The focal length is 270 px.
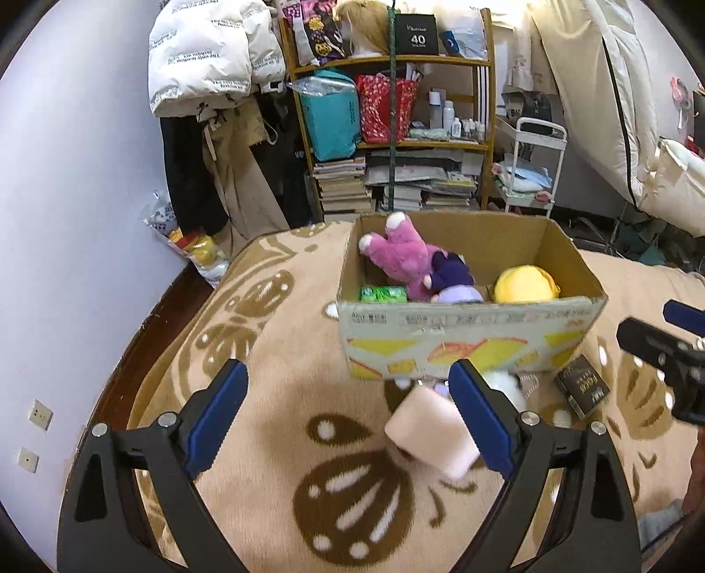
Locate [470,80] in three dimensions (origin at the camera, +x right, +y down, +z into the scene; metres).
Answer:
(0.501, -0.850, 0.793)

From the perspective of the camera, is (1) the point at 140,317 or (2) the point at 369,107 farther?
(1) the point at 140,317

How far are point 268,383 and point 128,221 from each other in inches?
37.15

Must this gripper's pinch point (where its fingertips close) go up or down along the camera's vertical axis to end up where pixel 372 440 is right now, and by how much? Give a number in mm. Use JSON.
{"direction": "down", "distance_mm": 105}

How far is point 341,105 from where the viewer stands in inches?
28.68

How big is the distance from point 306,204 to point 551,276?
0.981 m

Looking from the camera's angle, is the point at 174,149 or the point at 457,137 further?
the point at 457,137

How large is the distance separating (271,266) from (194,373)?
0.716 ft

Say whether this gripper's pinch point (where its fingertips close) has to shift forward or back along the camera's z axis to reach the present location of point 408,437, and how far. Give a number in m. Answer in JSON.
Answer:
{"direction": "forward", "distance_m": 0.048}

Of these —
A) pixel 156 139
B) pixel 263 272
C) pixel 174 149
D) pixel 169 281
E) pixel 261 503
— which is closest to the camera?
pixel 261 503

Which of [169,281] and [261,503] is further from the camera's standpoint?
[169,281]

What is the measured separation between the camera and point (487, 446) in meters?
0.069

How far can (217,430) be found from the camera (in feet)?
0.248

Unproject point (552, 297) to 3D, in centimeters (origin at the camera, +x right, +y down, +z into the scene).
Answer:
(21.8, 1.0, 23.2)

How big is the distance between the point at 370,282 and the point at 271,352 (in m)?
0.147

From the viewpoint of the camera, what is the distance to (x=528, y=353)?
0.209m

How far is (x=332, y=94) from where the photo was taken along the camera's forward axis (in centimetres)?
69.4

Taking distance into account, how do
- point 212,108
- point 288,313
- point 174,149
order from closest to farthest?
1. point 288,313
2. point 212,108
3. point 174,149

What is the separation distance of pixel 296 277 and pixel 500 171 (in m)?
0.816

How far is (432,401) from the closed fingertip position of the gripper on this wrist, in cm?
9.8

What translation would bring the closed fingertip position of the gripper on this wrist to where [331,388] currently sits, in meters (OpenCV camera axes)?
(-0.018, 0.067, 0.131)

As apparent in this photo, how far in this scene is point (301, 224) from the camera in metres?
1.132

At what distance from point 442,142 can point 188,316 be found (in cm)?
124.7

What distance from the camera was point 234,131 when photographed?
2.515 feet

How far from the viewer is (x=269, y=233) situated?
106.5cm

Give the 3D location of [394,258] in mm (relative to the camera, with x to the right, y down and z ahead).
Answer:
(46, -29, 272)

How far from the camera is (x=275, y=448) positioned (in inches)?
8.71
